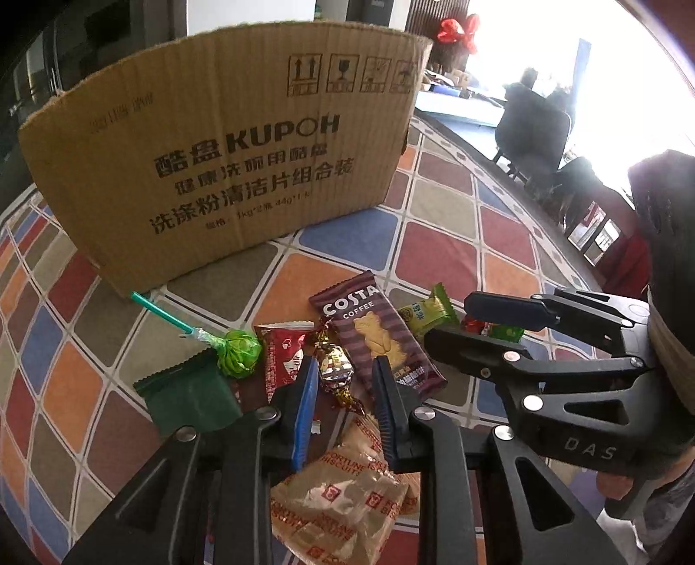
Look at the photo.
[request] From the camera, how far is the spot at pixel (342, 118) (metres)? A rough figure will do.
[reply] Roughly 0.13 m
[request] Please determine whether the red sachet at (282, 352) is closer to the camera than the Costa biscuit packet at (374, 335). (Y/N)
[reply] Y
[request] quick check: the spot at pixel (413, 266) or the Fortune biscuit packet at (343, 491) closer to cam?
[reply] The Fortune biscuit packet at (343, 491)
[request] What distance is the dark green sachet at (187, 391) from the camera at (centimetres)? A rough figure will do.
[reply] Roughly 11 cm
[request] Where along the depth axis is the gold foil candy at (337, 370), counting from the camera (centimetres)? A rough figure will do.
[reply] Roughly 14 cm
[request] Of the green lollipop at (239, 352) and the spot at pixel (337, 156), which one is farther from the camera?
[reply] The spot at pixel (337, 156)
